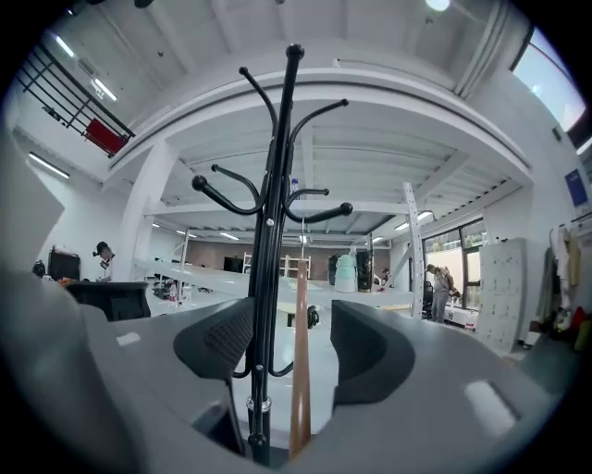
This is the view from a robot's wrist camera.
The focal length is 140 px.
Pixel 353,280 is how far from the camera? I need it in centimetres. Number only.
59
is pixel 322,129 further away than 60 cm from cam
Yes
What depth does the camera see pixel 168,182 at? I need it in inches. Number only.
82
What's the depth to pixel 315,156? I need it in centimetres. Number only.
163
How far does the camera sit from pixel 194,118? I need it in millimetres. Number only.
902
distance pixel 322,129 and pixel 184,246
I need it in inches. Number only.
77
